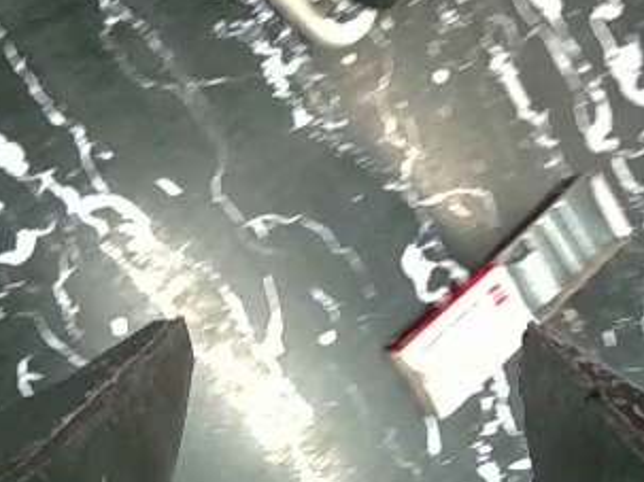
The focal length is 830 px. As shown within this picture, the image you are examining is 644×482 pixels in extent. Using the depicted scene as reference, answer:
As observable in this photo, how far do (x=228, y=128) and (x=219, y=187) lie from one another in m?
0.026

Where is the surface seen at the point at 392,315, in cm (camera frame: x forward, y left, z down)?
(38.2, -3.3, 3.4)

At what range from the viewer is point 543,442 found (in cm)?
13.0

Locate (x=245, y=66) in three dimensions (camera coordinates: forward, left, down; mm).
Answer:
(358, 33, -75)

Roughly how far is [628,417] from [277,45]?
29.2cm

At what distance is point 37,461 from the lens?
0.086 meters

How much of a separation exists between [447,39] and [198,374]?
0.647ft

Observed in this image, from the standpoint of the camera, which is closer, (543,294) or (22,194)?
(22,194)

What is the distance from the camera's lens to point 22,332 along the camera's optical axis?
12.53 inches

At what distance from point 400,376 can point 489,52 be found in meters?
0.166

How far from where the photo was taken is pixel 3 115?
318 mm

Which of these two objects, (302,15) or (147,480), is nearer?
(147,480)

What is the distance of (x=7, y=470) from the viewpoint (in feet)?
0.272

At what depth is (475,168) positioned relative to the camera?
1.323ft

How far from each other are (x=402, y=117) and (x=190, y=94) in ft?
0.332

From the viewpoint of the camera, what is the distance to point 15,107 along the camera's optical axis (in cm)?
32.0

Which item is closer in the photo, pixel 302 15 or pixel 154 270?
pixel 154 270

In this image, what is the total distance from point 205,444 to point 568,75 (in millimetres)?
261

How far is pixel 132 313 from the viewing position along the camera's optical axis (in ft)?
1.099

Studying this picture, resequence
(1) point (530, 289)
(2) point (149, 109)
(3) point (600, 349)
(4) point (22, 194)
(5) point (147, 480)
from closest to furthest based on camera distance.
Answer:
(5) point (147, 480) < (4) point (22, 194) < (2) point (149, 109) < (1) point (530, 289) < (3) point (600, 349)

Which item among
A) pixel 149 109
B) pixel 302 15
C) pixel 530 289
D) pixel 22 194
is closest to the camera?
pixel 22 194

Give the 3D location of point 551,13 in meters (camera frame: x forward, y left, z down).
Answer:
(0.426, -0.120, -0.119)

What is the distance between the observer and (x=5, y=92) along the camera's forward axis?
1.046 ft
